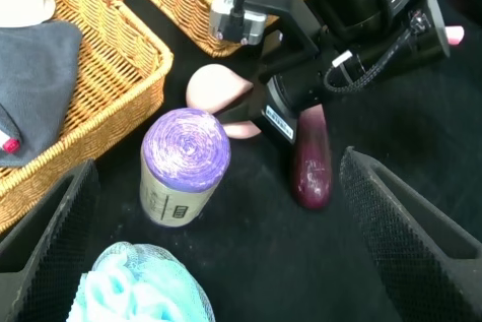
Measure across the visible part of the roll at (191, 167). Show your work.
Physical size ≈ 6.1 cm
Edge pixels: (141, 166), (227, 168)
Size in pixels = √((227 - 141)² + (168 - 166)²) = 86 px
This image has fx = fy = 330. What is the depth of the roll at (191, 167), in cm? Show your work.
Distance = focal length · physical size / size in pixels = 330 · 6.1 / 86 = 23.4 cm
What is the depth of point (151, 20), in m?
0.408
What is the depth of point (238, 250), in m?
0.323
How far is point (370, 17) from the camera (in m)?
0.221
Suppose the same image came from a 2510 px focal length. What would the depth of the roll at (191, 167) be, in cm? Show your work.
Distance = focal length · physical size / size in pixels = 2510 · 6.1 / 86 = 178.0 cm
